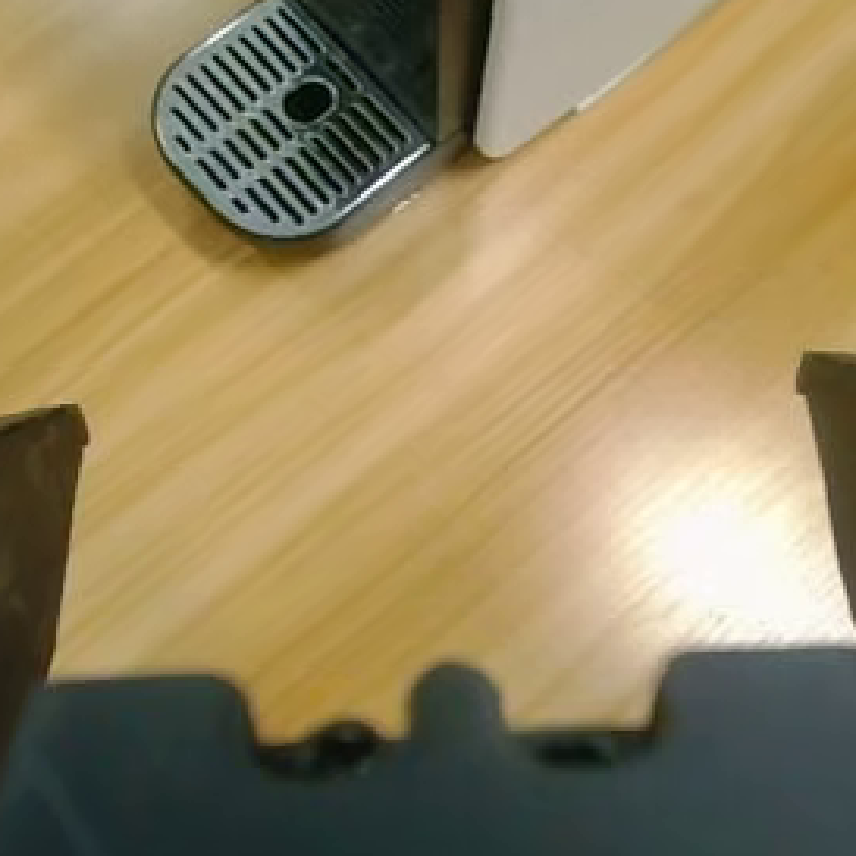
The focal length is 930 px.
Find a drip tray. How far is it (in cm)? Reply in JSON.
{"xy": [280, 133], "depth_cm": 32.4}
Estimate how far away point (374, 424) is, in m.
0.331
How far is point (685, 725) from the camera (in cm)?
5.4
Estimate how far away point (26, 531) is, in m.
0.107
